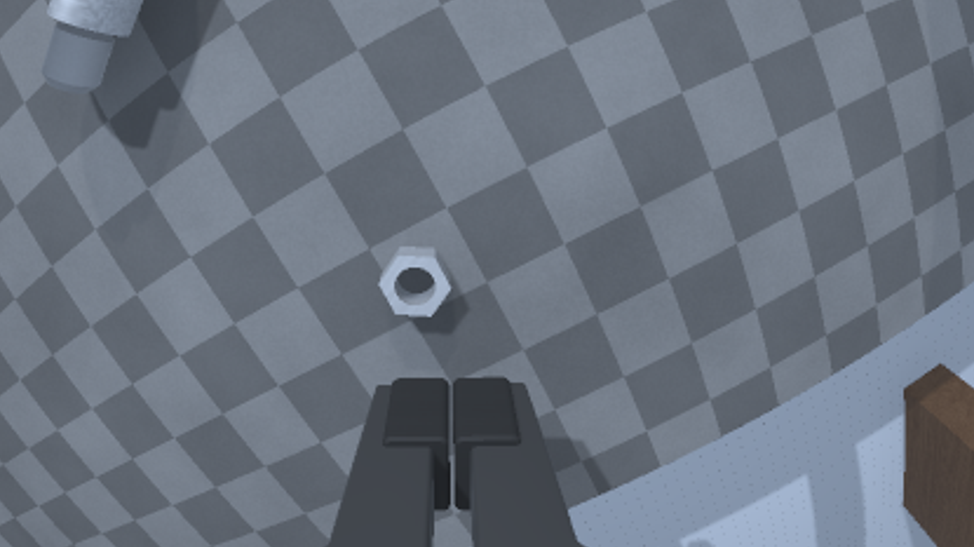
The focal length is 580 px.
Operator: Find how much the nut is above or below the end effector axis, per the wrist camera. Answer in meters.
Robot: up: 0.009
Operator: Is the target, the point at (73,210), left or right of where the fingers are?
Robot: left
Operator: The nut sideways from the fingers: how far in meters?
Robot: left: 0.007
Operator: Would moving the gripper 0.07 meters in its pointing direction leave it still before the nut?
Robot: no
